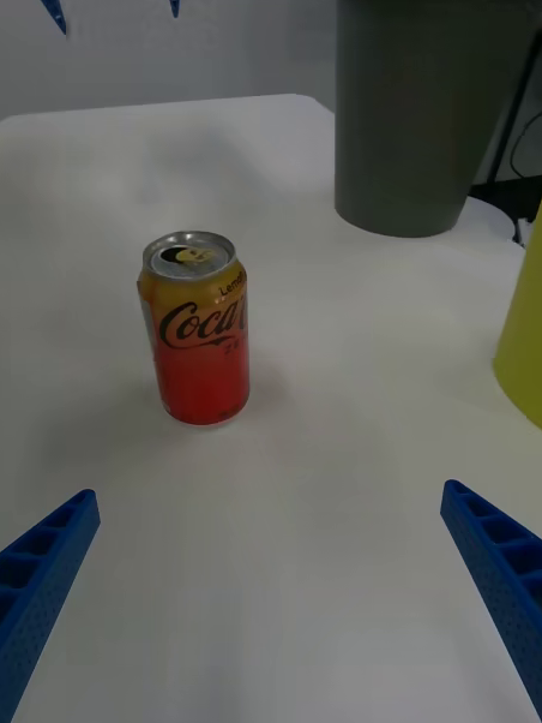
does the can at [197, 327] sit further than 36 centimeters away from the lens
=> no
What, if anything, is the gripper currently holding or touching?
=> Nothing
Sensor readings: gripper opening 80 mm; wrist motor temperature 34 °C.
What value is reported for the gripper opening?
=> 80 mm
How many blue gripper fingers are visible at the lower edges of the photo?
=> There are two blue gripper fingers visible at the lower edges.
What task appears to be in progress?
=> Possibly approaching an object to grasp it
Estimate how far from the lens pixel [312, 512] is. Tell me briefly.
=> Measured from the camera, pixel [312, 512] is 29 centimeters away.
